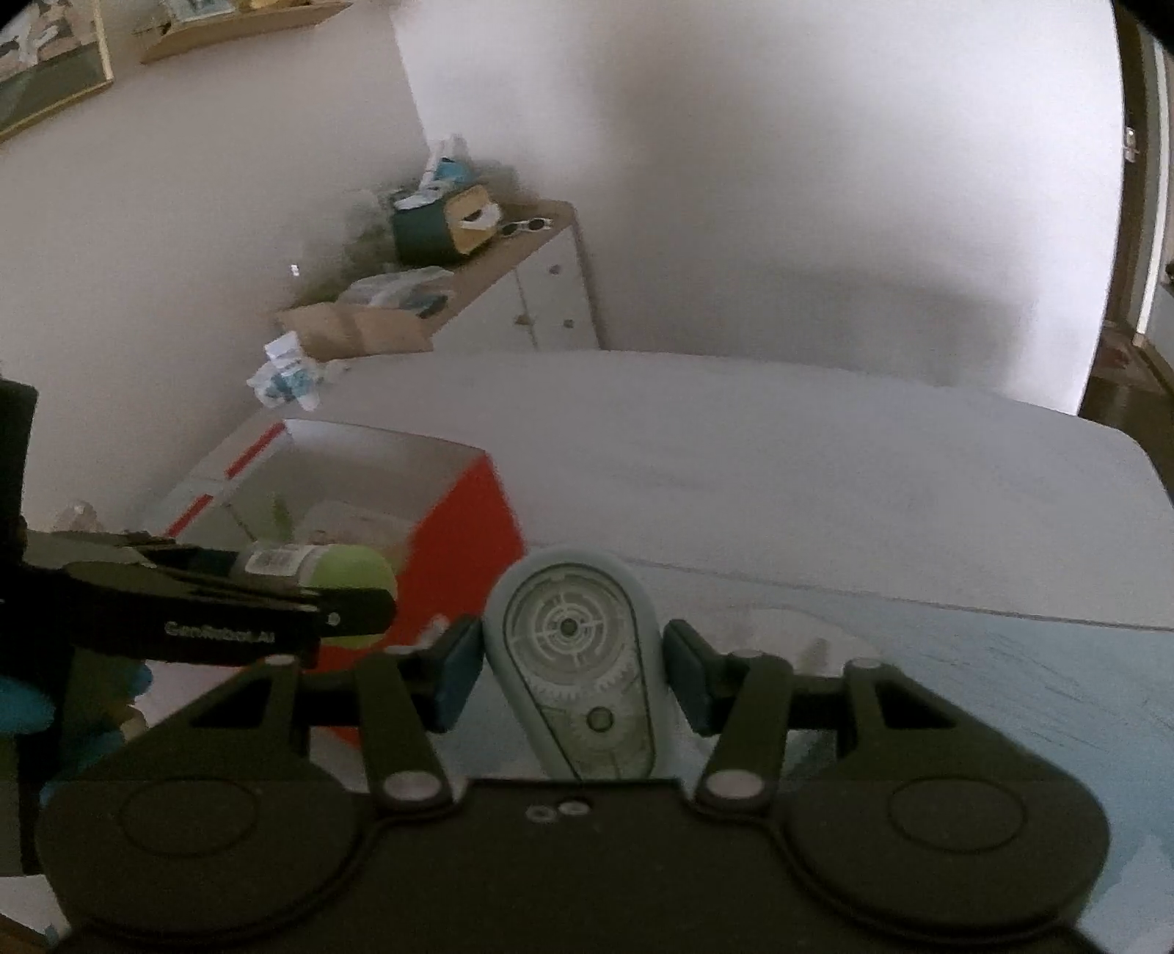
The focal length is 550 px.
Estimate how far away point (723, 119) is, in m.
0.877
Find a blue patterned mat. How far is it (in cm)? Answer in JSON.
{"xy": [954, 676], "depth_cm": 27.9}
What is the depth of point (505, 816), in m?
0.052
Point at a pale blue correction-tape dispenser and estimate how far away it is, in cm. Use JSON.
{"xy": [569, 654], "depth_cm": 12.9}
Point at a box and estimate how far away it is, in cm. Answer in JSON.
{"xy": [463, 529], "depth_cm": 36.3}
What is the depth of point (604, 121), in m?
0.966
